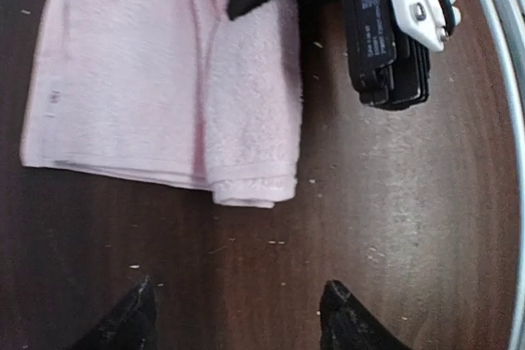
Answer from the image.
With 20 cm more along my pointing direction, would I still be short of the pink towel located at (155, 89)?
A. Yes
B. No
B.
Need to align with the pink towel located at (155, 89): what's my horizontal and vertical correction?
A. right 6 cm, down 3 cm
B. left 6 cm, up 3 cm
C. right 6 cm, up 3 cm
D. left 6 cm, down 3 cm
B.
